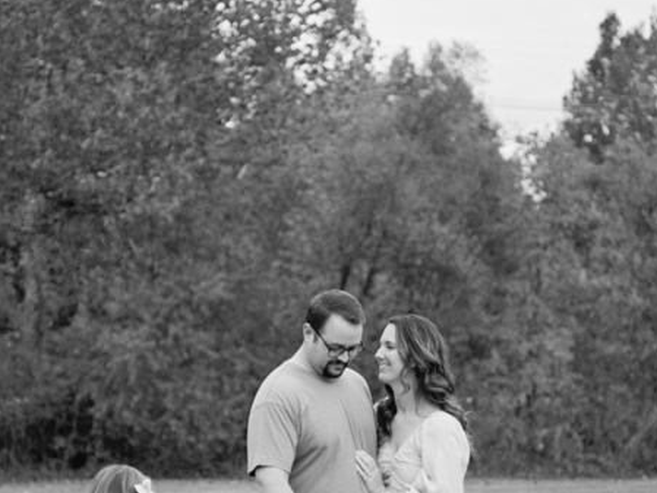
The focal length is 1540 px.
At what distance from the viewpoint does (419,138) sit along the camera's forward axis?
112ft

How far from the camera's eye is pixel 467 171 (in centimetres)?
3475

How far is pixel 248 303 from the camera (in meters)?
30.2

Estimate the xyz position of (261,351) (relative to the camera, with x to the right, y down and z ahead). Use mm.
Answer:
(-1321, 2068, 30225)

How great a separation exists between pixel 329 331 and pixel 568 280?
86.2 feet

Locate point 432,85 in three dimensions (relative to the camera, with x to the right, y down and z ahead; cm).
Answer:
(233, -360, 3498)

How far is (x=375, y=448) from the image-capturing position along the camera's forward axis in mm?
6515

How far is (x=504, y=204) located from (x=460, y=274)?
330cm

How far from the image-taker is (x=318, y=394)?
20.6 feet

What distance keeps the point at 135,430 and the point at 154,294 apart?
254cm

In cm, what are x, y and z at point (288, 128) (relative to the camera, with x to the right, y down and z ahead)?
(-78, -233, 3059)

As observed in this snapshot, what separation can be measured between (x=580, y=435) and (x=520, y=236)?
680cm

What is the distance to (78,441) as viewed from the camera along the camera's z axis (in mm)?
28154

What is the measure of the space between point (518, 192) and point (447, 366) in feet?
98.8

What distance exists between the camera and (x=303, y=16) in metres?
31.0

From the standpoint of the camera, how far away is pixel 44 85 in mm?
28066

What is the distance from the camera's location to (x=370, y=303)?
105 ft

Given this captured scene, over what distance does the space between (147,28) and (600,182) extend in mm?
11723
